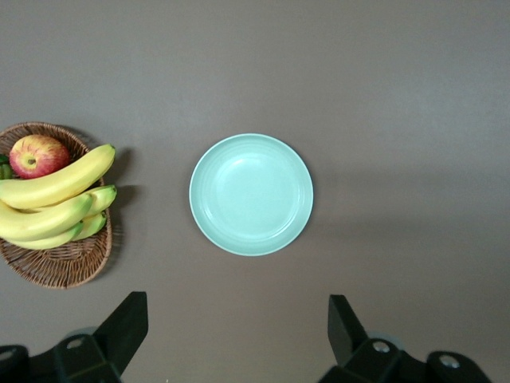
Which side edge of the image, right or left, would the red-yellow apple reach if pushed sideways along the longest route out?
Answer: Right.
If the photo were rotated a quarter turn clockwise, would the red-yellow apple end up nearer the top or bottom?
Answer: Top.
